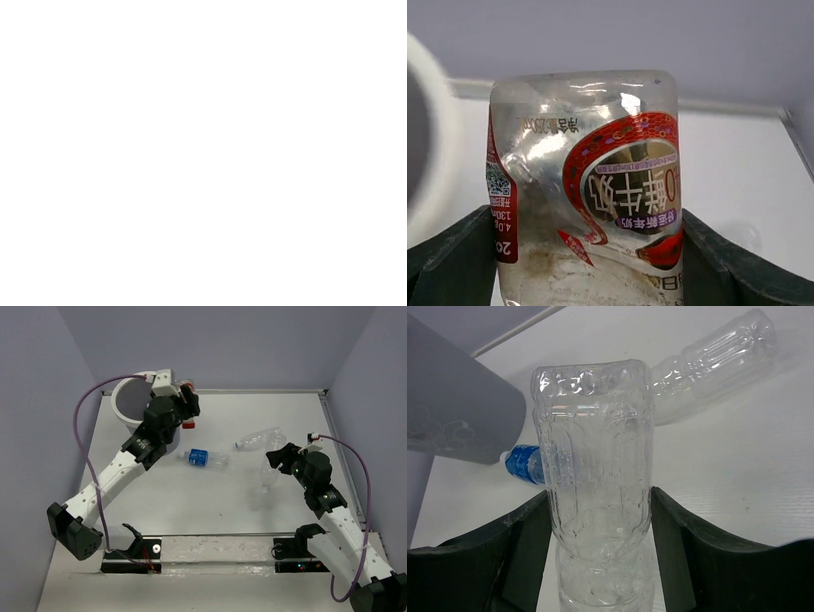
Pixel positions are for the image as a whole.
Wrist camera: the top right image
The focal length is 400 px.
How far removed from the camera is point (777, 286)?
0.249 ft

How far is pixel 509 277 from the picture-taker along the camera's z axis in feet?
0.40

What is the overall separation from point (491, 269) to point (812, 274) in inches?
26.66

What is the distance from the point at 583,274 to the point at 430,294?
45 millimetres

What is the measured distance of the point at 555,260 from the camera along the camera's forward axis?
4.65 inches

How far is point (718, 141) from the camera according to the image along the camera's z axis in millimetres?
777

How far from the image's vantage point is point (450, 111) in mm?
260

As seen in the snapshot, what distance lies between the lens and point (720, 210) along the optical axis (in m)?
0.67

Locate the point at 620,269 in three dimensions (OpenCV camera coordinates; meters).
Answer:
(0.003, 0.034, 0.115)

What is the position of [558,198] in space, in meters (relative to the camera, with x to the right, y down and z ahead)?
(-0.015, 0.014, 0.116)

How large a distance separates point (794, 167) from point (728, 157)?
16.6 centimetres

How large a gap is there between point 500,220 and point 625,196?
41 mm

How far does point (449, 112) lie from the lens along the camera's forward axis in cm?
25.9

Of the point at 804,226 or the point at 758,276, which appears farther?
the point at 804,226

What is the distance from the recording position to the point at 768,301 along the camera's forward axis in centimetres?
6.3

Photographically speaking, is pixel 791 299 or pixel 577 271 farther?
pixel 577 271

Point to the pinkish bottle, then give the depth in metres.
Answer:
(589, 218), 0.115 metres

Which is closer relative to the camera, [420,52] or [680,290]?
[680,290]
